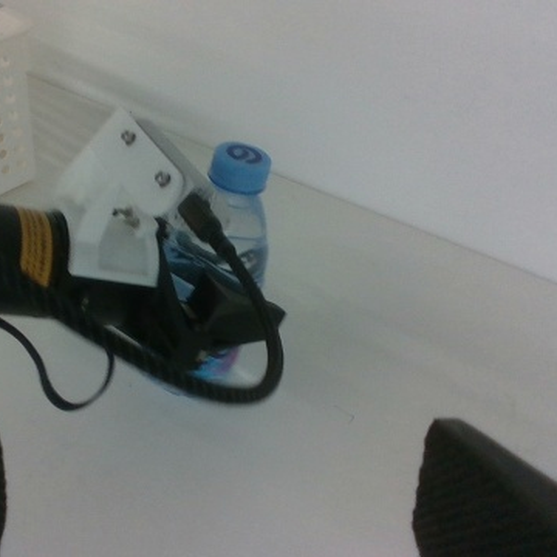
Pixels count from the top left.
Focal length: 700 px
The off-center distance of the bottle from the gripper centerline is 2.3cm to the right.
The bottle is at a depth of 33.8cm.
